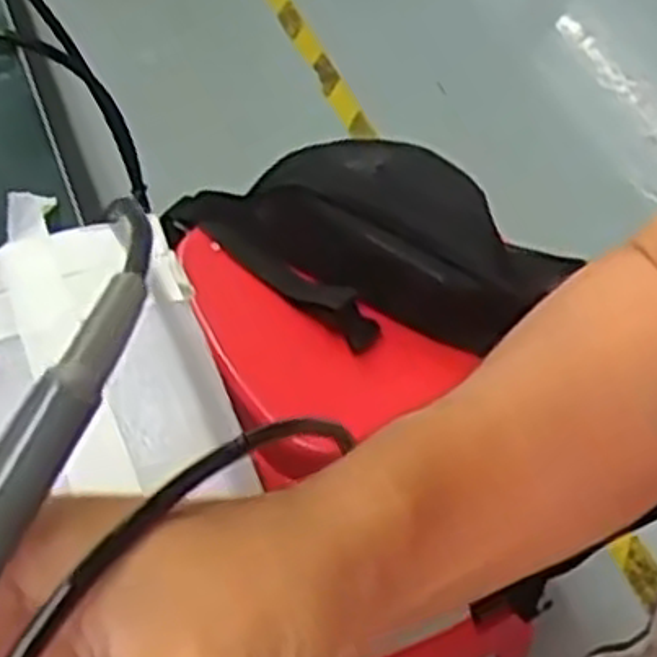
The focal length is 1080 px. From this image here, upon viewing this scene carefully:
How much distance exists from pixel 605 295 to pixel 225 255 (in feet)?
1.581

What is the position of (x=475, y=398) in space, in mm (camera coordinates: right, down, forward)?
(43, 21, 321)

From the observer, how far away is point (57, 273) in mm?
359

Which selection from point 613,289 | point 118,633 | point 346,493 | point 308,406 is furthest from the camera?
point 308,406

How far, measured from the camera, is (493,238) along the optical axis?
2.561 ft

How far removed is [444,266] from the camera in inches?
29.66

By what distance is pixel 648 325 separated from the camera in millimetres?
370

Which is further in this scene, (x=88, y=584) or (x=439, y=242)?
(x=439, y=242)

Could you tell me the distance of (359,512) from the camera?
0.246 m

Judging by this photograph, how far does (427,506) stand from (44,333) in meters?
0.145

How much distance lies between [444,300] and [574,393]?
0.418m

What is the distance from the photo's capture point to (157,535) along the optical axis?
0.697 feet

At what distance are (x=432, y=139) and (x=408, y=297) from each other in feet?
4.087

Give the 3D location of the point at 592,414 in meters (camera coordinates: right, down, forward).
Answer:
(0.082, 0.027, 0.343)

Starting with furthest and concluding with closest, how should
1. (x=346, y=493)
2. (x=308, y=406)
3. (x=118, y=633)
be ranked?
(x=308, y=406)
(x=346, y=493)
(x=118, y=633)

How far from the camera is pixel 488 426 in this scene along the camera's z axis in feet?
1.023

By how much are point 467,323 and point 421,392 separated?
0.073 meters

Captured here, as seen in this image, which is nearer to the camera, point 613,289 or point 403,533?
point 403,533

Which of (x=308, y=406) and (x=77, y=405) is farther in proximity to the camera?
(x=308, y=406)

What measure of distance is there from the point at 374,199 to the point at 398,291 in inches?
2.89

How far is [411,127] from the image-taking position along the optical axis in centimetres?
194.6

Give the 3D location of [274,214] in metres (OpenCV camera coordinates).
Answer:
(-0.040, -0.083, 0.801)

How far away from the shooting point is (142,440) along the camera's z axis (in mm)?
324
